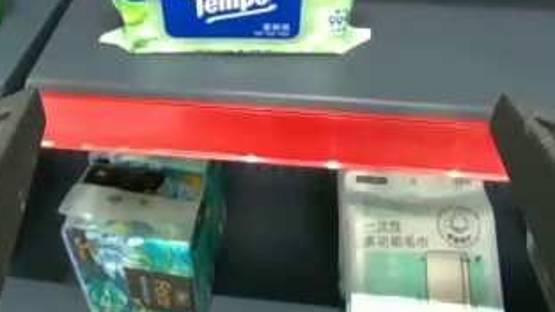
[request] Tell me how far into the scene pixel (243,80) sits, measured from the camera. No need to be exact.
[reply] 41 centimeters
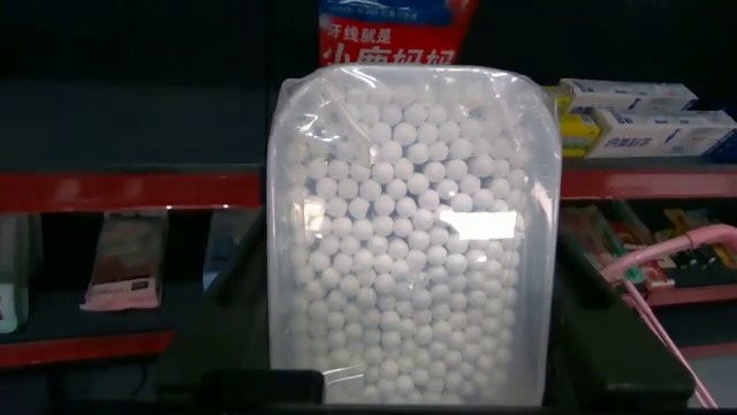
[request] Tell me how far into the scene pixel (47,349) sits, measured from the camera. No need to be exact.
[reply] 65 centimeters
